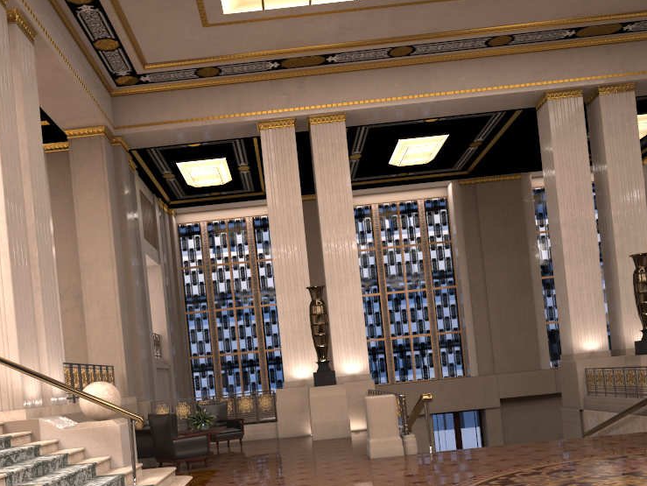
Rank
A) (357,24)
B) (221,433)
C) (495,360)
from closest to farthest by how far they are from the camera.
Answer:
(221,433)
(357,24)
(495,360)

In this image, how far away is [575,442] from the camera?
963 centimetres

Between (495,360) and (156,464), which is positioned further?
(495,360)

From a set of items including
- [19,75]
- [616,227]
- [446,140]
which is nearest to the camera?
[19,75]

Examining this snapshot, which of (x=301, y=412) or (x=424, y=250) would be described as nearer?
(x=301, y=412)

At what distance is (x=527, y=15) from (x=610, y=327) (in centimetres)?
636

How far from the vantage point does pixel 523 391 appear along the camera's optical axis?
21.7 meters

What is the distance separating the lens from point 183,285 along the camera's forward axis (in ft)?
74.9

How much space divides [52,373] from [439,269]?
49.2 feet

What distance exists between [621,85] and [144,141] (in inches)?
381

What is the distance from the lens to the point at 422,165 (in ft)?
71.2

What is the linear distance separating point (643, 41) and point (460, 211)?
7.50 m

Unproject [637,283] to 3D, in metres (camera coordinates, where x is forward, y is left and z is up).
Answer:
(14.43, -5.69, -0.76)

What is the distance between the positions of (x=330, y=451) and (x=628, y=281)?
7.82 meters

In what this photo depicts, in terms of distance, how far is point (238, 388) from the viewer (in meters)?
22.4

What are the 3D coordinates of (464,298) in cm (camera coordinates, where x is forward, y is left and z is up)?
(2247, -404, -160)

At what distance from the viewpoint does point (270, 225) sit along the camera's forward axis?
15.7 meters

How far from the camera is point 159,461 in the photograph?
10.5 meters

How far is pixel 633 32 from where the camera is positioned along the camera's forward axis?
53.6 feet

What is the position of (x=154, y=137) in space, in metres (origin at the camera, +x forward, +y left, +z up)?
(16.24, 3.49, 2.14)

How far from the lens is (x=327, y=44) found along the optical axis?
601 inches

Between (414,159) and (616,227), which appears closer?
(616,227)

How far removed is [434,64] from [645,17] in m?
3.91
